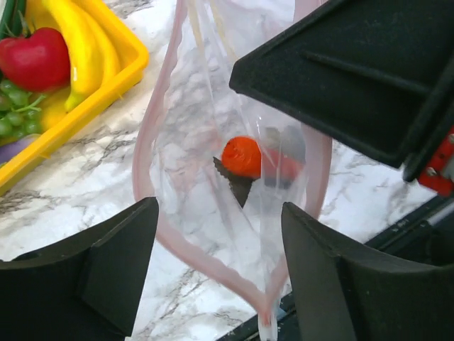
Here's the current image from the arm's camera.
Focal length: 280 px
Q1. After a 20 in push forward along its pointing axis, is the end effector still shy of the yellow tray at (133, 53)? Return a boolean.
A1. False

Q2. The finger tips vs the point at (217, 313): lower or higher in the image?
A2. Higher

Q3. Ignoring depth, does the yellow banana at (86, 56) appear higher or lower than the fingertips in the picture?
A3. Higher

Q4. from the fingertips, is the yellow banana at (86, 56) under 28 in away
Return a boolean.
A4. True

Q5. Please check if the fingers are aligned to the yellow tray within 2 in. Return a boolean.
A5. False

